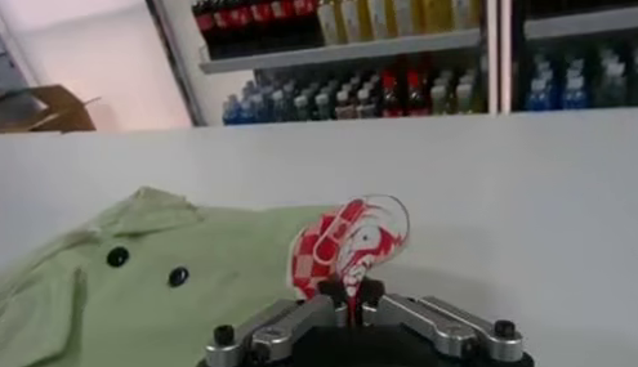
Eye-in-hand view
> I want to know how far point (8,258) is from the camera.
around 42.5 centimetres
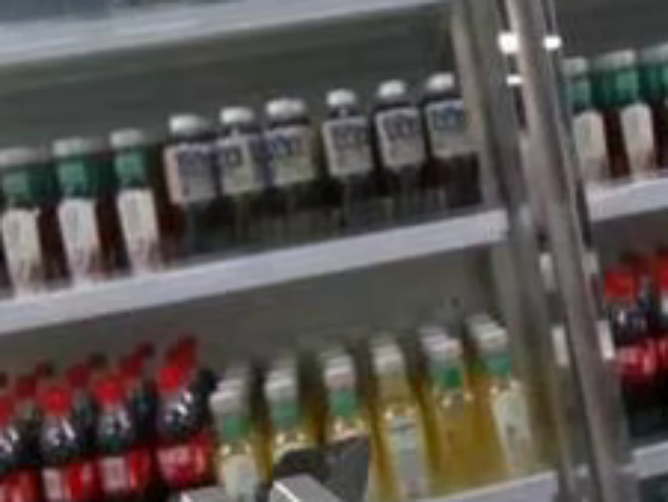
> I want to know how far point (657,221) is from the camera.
around 159.6 centimetres
